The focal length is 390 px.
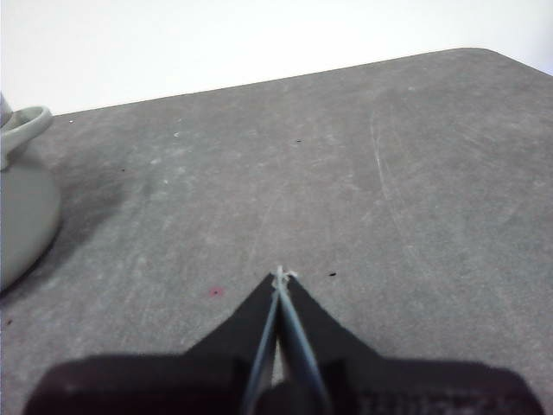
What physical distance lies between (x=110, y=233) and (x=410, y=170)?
0.991 ft

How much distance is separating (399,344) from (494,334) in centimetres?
5.6

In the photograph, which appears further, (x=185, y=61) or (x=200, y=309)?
(x=185, y=61)

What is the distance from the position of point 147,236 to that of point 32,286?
3.88 inches

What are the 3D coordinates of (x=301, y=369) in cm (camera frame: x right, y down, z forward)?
(0.4, 3.7, 8.8)

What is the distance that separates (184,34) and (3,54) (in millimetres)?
308

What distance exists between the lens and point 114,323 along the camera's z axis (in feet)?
0.917

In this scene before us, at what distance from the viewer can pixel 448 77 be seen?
600 mm

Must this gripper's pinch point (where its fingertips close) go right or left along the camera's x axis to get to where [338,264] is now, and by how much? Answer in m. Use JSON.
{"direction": "right", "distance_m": 0.042}

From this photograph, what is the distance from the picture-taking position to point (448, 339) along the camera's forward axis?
23.3 centimetres

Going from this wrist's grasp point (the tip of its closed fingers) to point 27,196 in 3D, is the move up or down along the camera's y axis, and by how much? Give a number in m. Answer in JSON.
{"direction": "up", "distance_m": 0.034}

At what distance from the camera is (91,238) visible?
14.69 inches

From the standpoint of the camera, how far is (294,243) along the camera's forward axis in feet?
1.067

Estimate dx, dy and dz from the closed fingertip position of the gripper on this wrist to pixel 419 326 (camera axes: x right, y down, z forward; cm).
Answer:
(8.5, 4.9, 11.0)

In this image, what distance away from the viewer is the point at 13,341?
27.8cm

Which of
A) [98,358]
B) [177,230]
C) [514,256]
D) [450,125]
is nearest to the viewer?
[98,358]

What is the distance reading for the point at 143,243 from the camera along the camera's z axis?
14.00 inches

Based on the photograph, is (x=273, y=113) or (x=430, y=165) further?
(x=273, y=113)

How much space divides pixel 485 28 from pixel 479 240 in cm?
56.8

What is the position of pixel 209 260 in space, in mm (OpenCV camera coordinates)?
(-61, 45, 322)

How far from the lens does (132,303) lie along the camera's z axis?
294mm

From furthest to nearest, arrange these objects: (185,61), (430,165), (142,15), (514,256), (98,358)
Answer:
(185,61)
(142,15)
(430,165)
(514,256)
(98,358)

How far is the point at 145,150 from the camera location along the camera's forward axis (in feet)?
1.742

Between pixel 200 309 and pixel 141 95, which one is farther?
pixel 141 95

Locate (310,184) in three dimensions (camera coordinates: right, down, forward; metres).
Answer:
(0.028, -0.022, 0.399)

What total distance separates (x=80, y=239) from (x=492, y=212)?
37.1 cm

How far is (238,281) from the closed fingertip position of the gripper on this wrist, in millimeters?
171
